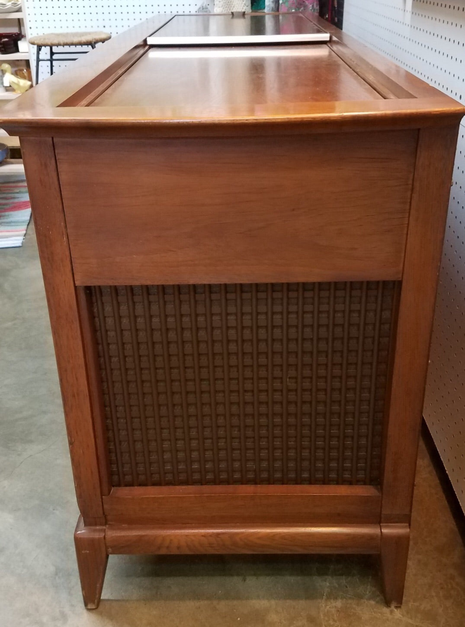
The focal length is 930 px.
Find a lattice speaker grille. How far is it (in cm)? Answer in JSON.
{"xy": [244, 382], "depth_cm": 107.9}
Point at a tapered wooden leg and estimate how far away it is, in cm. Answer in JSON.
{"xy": [91, 562], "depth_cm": 114.5}
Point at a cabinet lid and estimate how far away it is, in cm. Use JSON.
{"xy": [237, 30], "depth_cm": 162.1}
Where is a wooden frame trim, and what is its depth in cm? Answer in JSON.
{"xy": [244, 504], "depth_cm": 112.7}
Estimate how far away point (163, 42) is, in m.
1.474
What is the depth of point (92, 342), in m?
1.051
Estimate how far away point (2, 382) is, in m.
1.708
